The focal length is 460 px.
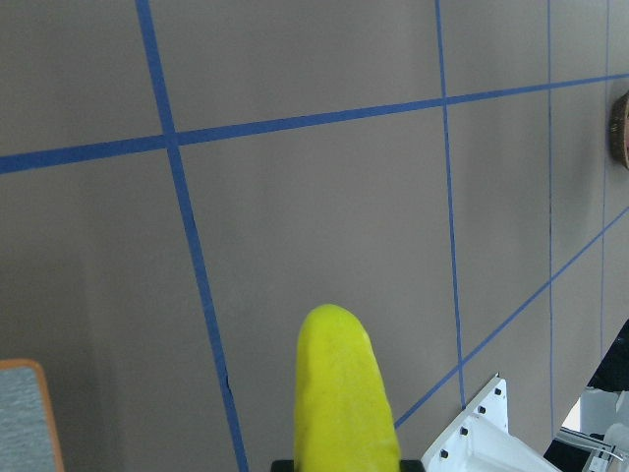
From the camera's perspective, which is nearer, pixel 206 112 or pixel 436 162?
pixel 206 112

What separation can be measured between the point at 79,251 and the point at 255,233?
0.520 feet

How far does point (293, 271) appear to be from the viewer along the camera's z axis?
47.6 centimetres

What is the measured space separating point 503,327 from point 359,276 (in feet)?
1.31

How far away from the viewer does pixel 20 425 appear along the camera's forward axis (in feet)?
0.83

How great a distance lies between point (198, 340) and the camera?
0.40m

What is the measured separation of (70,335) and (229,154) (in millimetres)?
196

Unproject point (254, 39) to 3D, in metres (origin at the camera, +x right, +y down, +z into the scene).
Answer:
(-0.056, -0.185, 0.426)

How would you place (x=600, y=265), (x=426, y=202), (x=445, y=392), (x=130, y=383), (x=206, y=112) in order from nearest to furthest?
(x=130, y=383) → (x=206, y=112) → (x=426, y=202) → (x=445, y=392) → (x=600, y=265)

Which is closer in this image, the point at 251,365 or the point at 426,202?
the point at 251,365

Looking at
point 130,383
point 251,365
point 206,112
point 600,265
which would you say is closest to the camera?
point 130,383

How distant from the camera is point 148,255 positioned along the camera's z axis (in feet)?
1.19

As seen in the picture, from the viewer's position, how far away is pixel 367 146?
548 millimetres

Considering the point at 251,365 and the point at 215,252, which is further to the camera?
the point at 251,365

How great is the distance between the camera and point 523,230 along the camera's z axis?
33.57 inches

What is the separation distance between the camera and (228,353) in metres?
0.42

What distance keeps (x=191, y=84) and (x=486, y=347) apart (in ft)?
2.09

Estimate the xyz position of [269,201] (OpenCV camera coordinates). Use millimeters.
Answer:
(-44, -36, 449)

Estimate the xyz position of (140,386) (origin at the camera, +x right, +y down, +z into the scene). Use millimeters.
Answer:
(-139, 119, 363)

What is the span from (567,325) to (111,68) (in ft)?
3.52

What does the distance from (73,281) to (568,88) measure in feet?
3.33

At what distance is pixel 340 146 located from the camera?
1.695 ft

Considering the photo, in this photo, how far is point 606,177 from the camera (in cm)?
118.1
